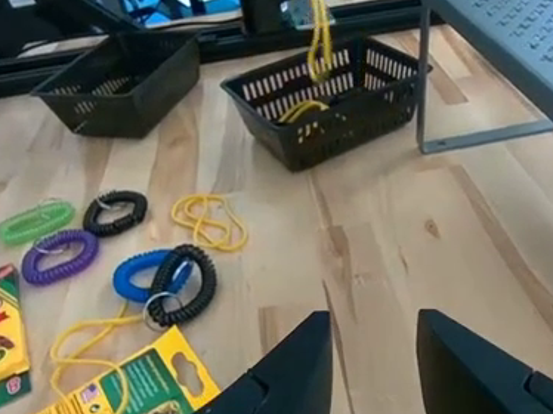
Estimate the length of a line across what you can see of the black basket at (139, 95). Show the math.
Real size ≈ 15.9 cm
Opposite edges: (68, 127), (194, 37)
Size in pixels = √((194 - 68)² + (127 - 37)²) = 155 px
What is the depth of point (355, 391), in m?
0.258
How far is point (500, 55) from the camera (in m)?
0.234
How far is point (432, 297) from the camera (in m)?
0.298
